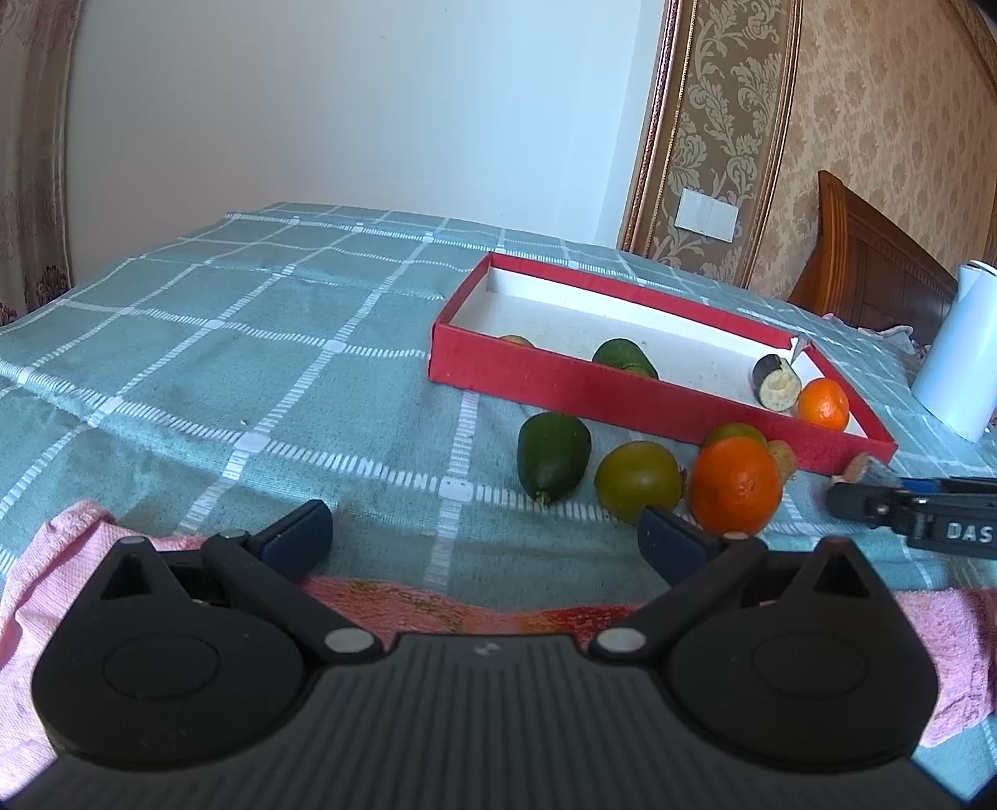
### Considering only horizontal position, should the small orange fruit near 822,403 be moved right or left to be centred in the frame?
Left

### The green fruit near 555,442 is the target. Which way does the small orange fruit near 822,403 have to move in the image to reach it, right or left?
Left

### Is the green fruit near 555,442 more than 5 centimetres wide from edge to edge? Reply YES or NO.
NO

